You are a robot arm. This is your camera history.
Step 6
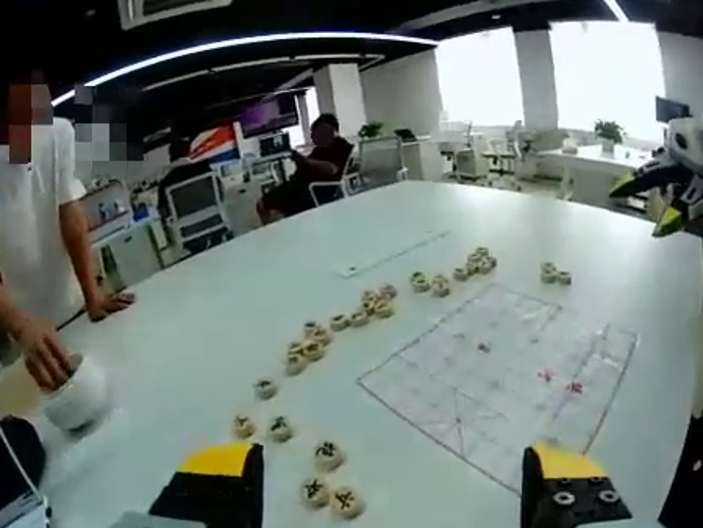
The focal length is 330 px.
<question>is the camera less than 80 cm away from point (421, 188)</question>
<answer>no</answer>
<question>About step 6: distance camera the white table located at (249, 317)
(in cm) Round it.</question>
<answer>Its depth is about 55 cm.</answer>
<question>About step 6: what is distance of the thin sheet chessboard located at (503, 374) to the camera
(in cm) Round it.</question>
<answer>It's about 32 cm away.</answer>
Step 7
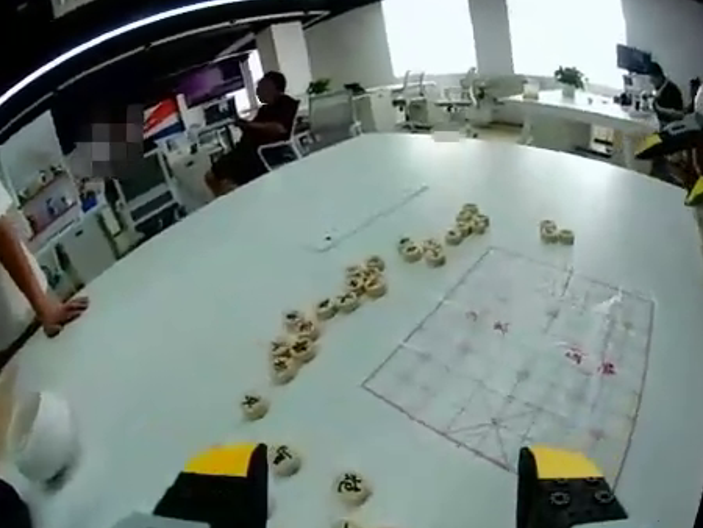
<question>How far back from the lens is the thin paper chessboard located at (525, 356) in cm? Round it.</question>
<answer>Around 28 cm.</answer>
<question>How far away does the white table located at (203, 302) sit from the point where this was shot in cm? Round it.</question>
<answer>48 cm.</answer>
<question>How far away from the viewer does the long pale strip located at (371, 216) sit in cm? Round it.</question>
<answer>Maybe 60 cm.</answer>
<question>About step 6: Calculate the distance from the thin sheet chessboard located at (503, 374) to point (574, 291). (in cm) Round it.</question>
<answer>I'd say 22 cm.</answer>
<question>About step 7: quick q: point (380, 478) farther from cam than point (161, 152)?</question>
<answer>no</answer>
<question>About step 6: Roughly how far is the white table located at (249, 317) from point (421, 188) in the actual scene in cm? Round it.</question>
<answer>Straight line: 89 cm.</answer>
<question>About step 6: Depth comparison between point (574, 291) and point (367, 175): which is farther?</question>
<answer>I'd go with point (367, 175).</answer>
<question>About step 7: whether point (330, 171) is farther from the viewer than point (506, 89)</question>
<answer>no</answer>
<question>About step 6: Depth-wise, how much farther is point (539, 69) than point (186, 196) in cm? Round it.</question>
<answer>116 cm behind.</answer>
